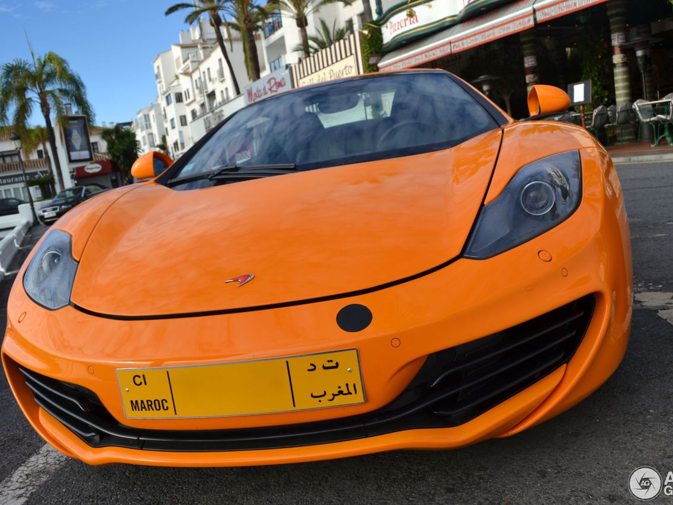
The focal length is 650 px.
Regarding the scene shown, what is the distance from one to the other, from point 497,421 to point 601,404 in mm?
553

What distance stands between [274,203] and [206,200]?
303 mm

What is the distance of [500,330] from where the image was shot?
1.36 m

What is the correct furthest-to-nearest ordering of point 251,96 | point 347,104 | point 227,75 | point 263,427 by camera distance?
point 227,75
point 251,96
point 347,104
point 263,427

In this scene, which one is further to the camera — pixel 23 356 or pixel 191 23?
pixel 191 23

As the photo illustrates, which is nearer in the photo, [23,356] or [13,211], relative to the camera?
[23,356]

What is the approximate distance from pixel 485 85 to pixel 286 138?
17.2 metres

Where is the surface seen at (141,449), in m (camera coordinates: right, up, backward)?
(-0.45, -0.46, -1.50)

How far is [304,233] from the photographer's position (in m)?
1.72

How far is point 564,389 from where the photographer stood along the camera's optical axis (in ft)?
4.68

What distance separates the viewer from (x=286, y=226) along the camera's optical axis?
1773 mm

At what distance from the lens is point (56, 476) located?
1855 millimetres

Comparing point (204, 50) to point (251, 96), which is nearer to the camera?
point (251, 96)

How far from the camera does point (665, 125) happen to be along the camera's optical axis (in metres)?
12.0

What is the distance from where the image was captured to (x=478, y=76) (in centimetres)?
1940

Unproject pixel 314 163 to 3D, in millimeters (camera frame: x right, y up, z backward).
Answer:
(-79, 318, -2313)

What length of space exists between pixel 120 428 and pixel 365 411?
61 cm

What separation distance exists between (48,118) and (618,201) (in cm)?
3866

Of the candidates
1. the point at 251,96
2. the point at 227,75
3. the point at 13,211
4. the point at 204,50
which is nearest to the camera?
the point at 251,96

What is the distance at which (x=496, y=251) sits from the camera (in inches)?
59.0

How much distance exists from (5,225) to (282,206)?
2219 cm

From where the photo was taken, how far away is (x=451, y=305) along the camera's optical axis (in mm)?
1377

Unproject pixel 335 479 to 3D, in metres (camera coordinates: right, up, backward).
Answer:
(0.00, -0.56, -1.60)
